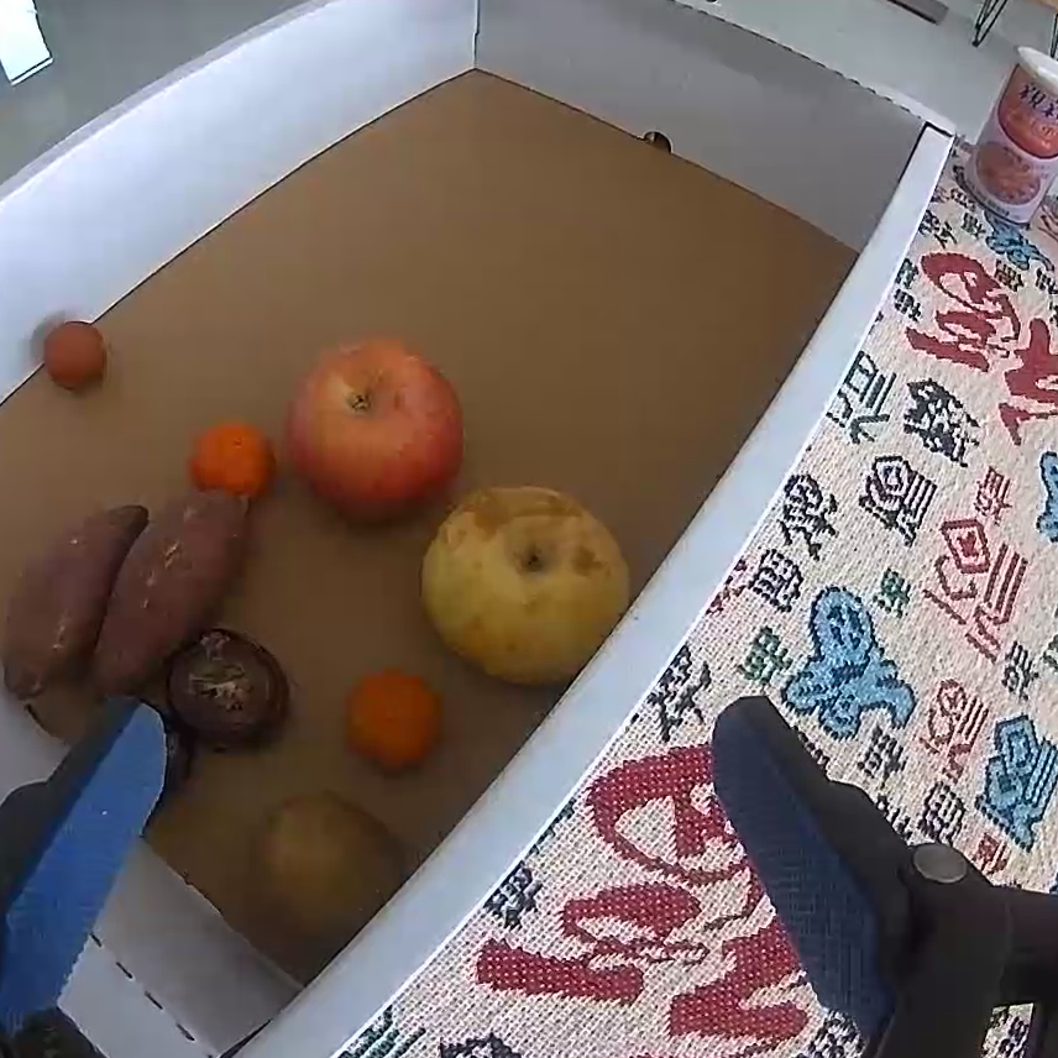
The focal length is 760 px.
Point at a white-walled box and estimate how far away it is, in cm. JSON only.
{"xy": [732, 514], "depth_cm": 18.5}
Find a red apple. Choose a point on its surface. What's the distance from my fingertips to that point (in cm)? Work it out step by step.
Where the fingertips would meet: pixel (438, 708), depth: about 12.9 cm
Red apple: pixel (376, 428), depth: about 24.7 cm
Forward = object depth - fingertip depth = 24.7 - 12.9 = 11.8 cm
Right of the fingertips: about -1.9 cm
Down from the fingertips: about -5.9 cm
Total distance = sqrt(forward^2 + right^2 + down^2) = sqrt(11.8^2 + (-1.9)^2 + (-5.9)^2) = 13.3 cm
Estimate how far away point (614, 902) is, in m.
0.226
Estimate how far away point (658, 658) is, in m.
0.168
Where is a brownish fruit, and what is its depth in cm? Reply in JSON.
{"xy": [326, 854], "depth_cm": 19.9}
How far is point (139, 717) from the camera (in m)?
0.099
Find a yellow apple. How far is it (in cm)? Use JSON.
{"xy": [524, 585], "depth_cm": 21.9}
